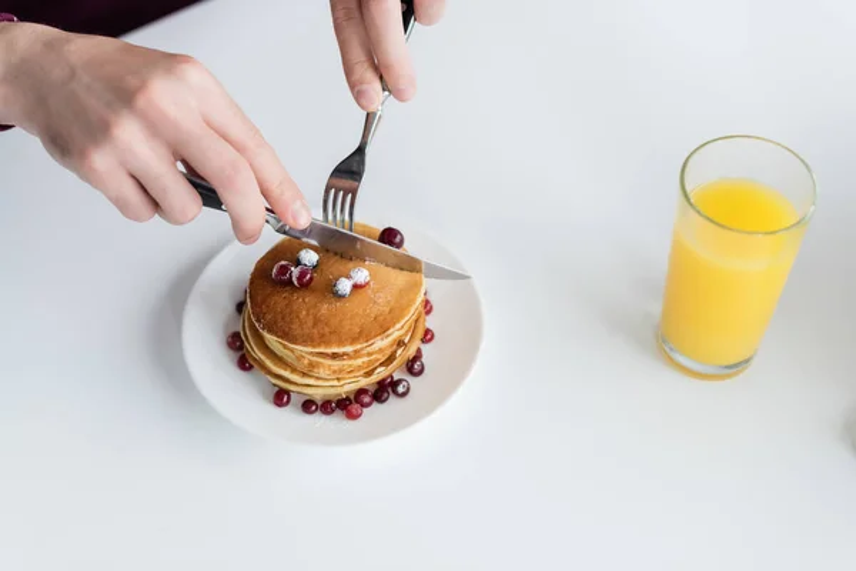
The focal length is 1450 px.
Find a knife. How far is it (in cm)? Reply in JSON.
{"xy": [338, 239], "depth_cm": 87.4}
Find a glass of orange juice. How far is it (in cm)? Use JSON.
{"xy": [731, 250], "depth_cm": 80.7}
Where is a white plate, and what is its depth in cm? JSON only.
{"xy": [293, 420], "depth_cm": 85.4}
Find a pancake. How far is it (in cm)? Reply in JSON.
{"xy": [331, 323], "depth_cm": 86.4}
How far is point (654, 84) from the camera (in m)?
1.043
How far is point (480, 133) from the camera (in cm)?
102.6
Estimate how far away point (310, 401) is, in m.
0.862
